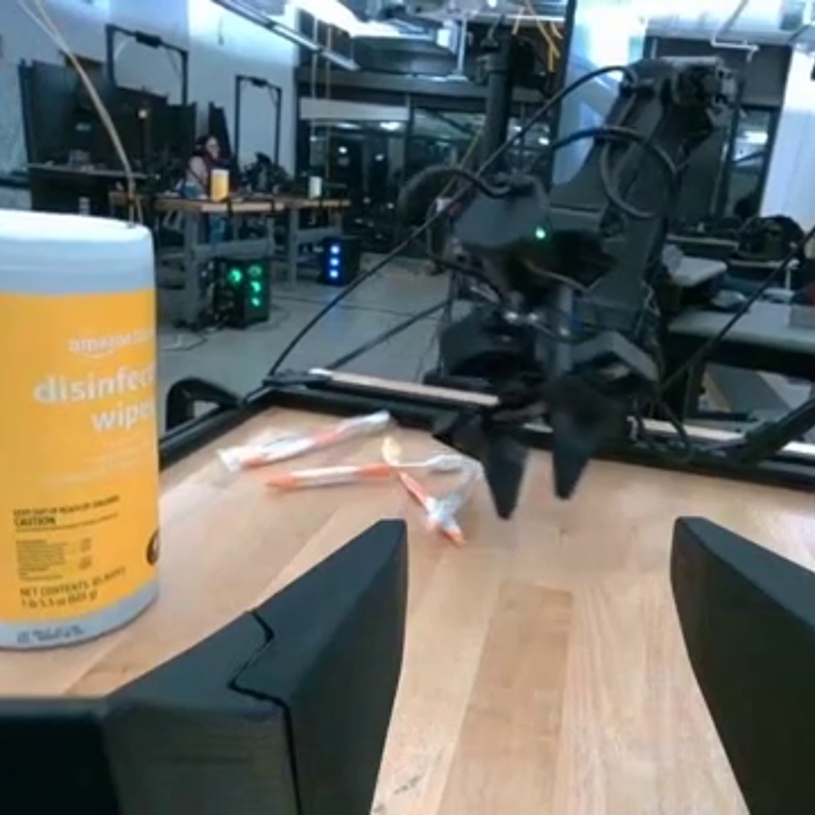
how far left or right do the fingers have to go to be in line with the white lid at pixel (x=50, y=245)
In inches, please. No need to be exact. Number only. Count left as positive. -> +8
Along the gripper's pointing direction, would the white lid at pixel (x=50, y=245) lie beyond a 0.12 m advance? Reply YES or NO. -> YES.
